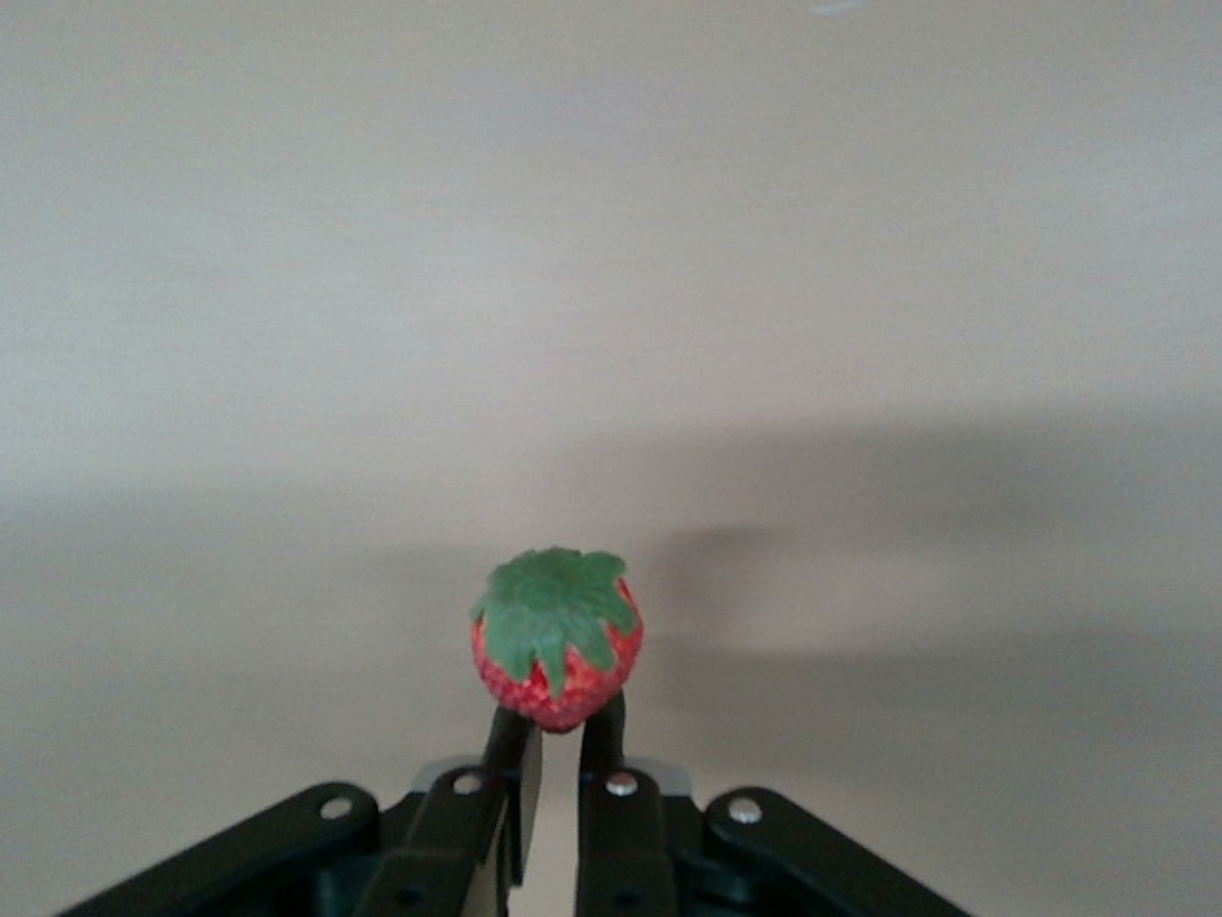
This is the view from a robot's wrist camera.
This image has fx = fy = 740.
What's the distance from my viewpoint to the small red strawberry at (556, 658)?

5.1 in.

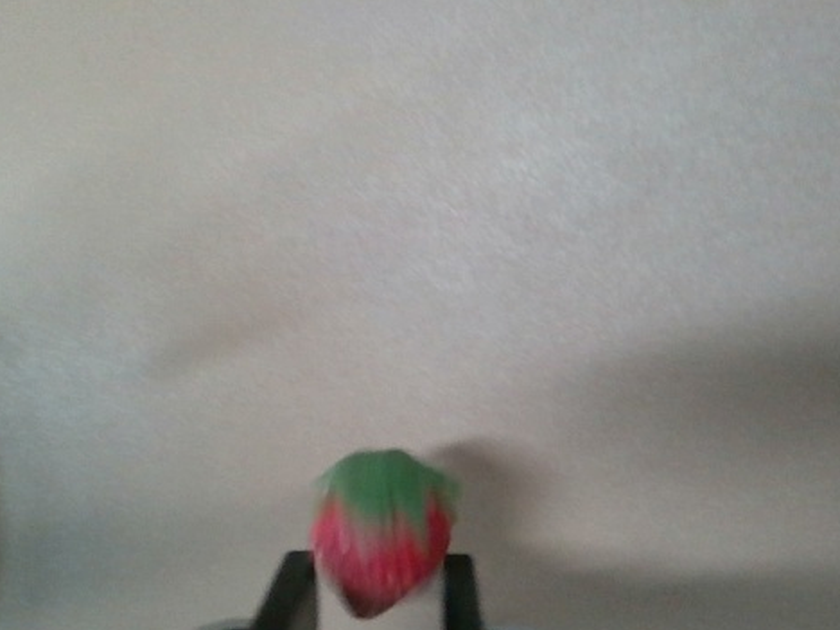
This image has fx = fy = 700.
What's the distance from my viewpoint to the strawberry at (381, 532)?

5.6 in.

